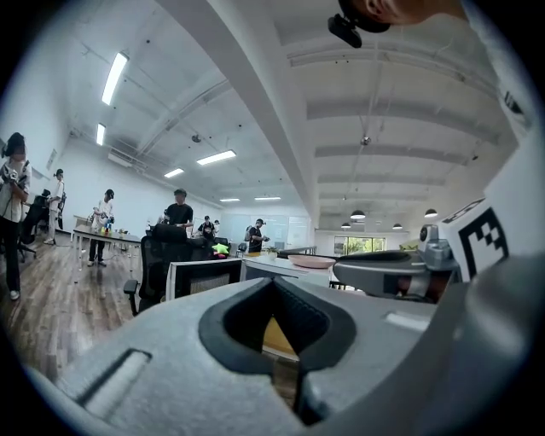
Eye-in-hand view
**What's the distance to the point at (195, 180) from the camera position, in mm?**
5032

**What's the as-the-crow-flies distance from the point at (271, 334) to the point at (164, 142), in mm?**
4811

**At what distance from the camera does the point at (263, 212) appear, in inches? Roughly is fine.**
235

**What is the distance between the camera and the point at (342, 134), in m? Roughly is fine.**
2.47

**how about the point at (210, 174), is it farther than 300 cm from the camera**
yes

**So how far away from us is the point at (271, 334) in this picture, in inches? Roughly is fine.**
15

